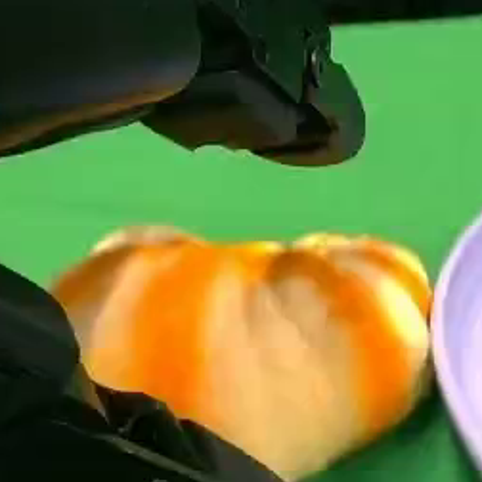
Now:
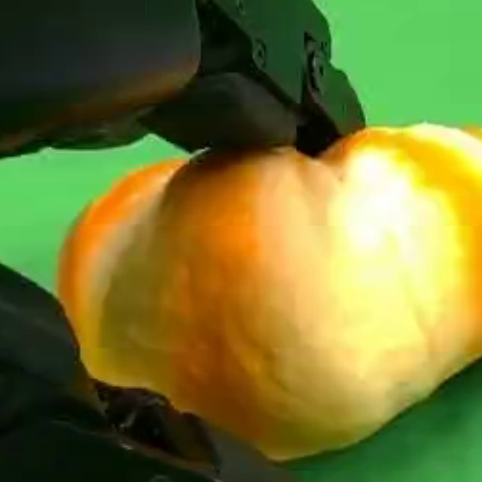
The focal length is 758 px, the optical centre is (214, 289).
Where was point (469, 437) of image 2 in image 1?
out of view
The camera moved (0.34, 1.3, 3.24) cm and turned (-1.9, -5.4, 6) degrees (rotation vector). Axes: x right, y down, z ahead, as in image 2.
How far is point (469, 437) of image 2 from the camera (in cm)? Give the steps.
Same point in image 1: out of view, so can't triangulate
Depth ≈ 14.0 cm
